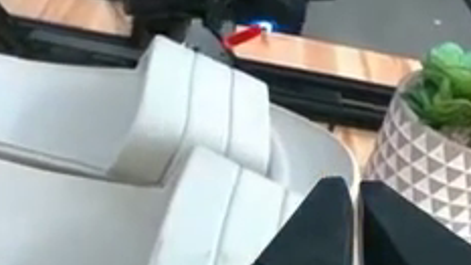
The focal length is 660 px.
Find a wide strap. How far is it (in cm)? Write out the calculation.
Location: (203, 104)
Endpoints: (137, 108), (270, 144)
Apparent size = √((270 − 137)² + (144 − 108)²) = 138 px
True size ≈ 7.0 cm
Distance = focal length × true size / apparent size = 660 × 7.0 / 138 = 33.5 cm
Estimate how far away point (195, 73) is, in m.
0.361
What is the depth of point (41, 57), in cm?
66.4
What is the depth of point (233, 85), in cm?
37.2
